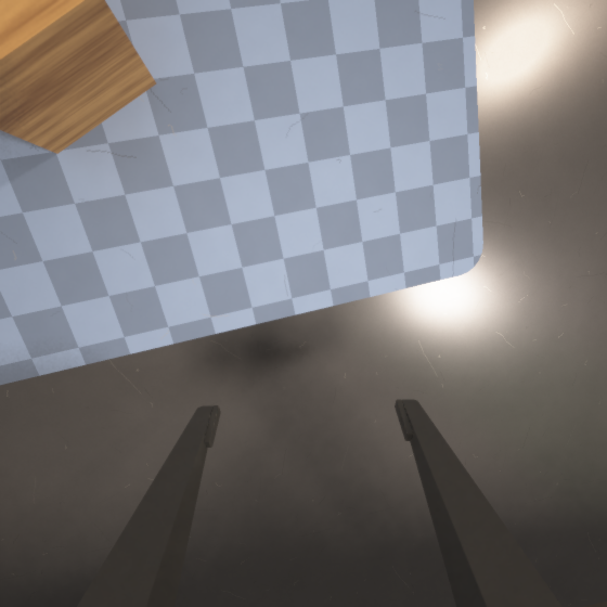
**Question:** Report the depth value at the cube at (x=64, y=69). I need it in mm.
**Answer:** 92 mm.

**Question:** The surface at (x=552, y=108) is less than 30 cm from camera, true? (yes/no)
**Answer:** Yes.

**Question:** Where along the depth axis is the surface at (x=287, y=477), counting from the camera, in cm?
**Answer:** 18.2 cm.

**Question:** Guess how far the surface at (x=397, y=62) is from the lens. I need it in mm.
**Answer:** 141 mm.

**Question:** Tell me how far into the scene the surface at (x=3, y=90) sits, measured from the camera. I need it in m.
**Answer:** 0.086 m.

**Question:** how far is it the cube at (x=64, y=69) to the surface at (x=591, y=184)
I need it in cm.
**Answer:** 25.1 cm.

